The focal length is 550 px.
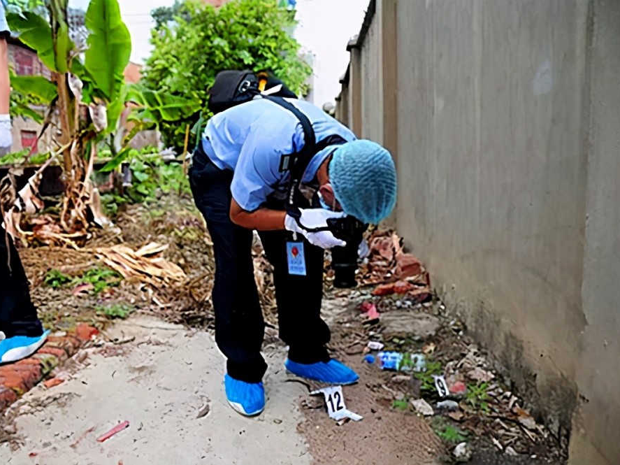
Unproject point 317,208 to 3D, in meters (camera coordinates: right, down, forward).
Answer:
(0.03, -0.10, 2.14)

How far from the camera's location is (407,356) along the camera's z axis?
273 cm

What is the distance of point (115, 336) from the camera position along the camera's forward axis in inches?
123

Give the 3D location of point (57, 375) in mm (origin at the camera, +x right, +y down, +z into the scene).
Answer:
(-1214, 689, 2598)

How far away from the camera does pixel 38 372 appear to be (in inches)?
100

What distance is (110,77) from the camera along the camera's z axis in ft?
16.8

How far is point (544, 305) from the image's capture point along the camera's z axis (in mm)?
1990

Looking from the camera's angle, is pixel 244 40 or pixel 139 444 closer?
pixel 139 444

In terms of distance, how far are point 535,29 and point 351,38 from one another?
19.7ft

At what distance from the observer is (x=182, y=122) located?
29.8 feet

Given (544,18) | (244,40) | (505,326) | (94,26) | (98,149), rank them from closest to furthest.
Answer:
1. (544,18)
2. (505,326)
3. (94,26)
4. (98,149)
5. (244,40)

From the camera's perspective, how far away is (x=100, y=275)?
4.00 meters

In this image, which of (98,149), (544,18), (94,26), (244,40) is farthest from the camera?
(244,40)

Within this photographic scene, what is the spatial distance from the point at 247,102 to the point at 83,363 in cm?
158

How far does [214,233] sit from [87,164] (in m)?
3.51

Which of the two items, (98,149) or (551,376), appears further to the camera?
(98,149)

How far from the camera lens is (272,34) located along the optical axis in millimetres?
9252

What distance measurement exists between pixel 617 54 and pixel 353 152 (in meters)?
0.77

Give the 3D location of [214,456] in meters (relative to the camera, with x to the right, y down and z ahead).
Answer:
(-0.35, 0.81, 1.98)

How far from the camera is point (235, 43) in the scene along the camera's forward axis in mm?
9095

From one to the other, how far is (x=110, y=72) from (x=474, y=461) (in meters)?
4.62

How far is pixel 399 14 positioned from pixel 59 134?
337 centimetres

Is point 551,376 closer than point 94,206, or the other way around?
point 551,376
